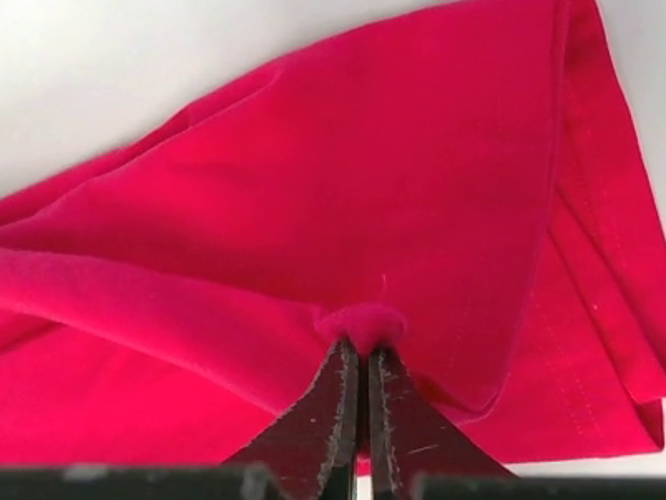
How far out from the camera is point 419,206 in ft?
0.760

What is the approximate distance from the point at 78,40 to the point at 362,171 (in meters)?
0.134

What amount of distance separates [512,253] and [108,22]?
0.596ft

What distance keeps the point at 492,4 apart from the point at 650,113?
0.057 metres

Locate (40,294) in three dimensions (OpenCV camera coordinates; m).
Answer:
(-0.136, 0.021, 0.309)

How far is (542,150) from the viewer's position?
0.667 feet

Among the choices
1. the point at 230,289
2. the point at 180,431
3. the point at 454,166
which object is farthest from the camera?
the point at 180,431

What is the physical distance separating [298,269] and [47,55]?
0.143m

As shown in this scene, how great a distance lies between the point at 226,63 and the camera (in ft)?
0.810

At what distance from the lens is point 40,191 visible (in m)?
0.309

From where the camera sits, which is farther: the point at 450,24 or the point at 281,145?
the point at 281,145

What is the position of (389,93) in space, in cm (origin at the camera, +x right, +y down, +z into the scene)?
(2.0, -5.3, 22.4)

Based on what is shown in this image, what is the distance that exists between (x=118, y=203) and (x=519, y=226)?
6.70 inches

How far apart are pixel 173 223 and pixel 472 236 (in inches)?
5.02

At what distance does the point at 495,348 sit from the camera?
22.5cm

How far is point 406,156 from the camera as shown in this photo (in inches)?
9.00

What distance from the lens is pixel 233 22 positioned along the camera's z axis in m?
0.241

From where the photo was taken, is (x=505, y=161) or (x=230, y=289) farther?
(x=230, y=289)

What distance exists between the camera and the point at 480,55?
204 mm

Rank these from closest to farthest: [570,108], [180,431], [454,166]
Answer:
[570,108] → [454,166] → [180,431]

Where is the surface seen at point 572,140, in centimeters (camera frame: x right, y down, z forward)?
(7.4, -3.4, 19.7)

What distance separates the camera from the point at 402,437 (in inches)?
3.47
